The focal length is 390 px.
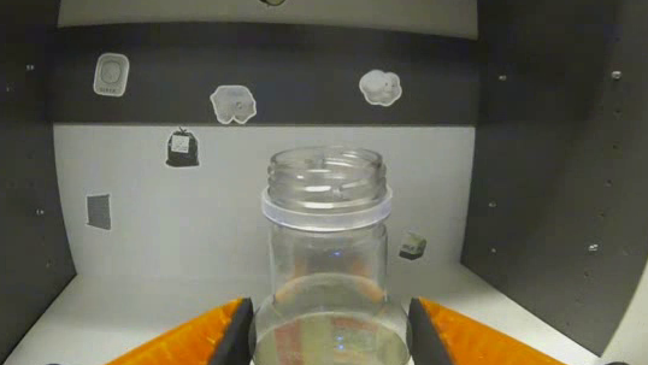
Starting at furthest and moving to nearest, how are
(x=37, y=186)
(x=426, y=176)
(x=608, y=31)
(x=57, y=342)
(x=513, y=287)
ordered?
(x=426, y=176), (x=513, y=287), (x=37, y=186), (x=57, y=342), (x=608, y=31)

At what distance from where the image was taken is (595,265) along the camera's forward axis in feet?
0.83

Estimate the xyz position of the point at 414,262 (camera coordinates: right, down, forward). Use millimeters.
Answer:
(115, 118, 475)

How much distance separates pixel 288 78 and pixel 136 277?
319 mm

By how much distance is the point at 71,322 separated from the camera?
30.2 centimetres

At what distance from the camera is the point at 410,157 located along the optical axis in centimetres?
43.1

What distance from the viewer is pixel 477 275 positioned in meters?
0.44

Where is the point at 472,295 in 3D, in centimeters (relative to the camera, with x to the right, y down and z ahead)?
(16.5, 14.9, 39.6)

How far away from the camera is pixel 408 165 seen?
1.424 ft

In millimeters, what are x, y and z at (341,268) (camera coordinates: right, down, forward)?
(5, 31, 118)

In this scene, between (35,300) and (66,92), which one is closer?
(35,300)

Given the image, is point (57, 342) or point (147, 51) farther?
point (147, 51)

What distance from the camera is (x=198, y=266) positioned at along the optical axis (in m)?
0.43

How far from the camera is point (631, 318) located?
202mm

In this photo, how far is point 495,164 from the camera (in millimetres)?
400

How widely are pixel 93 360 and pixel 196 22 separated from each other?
379mm

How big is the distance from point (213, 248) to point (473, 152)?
0.33m

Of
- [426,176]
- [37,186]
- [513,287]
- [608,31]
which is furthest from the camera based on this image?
[426,176]

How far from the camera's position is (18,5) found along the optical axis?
0.731 ft

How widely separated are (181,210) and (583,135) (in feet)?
1.33

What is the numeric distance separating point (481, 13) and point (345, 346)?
43.4cm

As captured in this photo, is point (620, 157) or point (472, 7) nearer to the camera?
point (620, 157)

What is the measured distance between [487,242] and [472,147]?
0.433 ft
